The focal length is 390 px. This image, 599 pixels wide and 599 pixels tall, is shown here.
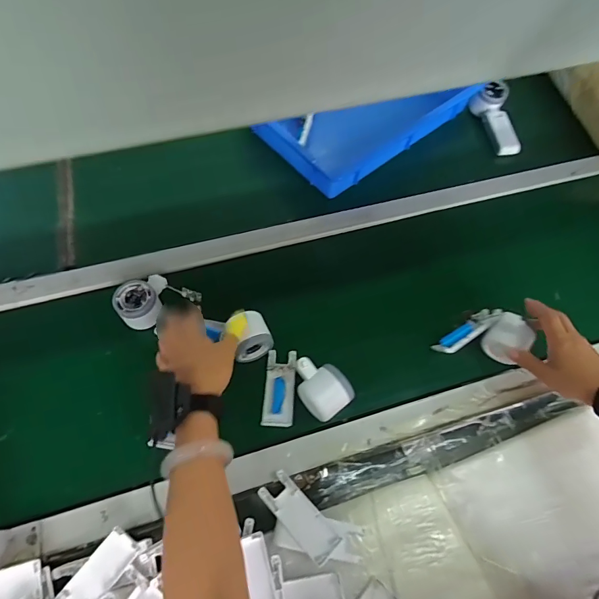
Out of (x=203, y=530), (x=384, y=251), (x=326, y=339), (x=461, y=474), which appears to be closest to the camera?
(x=203, y=530)

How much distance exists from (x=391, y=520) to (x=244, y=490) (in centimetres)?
18.2

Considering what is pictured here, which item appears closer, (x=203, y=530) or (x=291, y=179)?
(x=203, y=530)

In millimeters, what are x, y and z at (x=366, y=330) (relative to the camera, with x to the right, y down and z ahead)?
(129, 59, 757)

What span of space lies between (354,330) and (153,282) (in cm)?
38.4

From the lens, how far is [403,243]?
67.9cm

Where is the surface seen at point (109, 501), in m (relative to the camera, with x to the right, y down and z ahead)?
(-0.233, 0.249, 0.483)

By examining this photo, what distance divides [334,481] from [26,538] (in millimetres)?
364

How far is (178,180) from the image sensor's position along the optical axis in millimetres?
832

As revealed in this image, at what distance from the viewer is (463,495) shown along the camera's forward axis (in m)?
0.489

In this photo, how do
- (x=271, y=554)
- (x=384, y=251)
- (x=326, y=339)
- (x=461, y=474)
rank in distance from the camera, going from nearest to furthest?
(x=271, y=554) → (x=461, y=474) → (x=384, y=251) → (x=326, y=339)

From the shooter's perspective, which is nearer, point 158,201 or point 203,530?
point 203,530

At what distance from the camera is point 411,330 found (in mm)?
695

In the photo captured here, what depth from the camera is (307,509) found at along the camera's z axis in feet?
1.507

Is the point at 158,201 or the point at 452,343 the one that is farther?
the point at 158,201

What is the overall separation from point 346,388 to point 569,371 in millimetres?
264

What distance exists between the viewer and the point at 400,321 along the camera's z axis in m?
0.708

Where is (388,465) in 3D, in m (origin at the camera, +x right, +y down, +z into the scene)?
(0.115, 0.215, 0.508)

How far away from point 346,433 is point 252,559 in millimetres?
186

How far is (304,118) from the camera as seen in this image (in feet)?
2.453

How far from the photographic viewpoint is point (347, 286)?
77.2 centimetres

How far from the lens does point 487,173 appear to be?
32.30 inches

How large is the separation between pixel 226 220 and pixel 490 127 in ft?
1.909
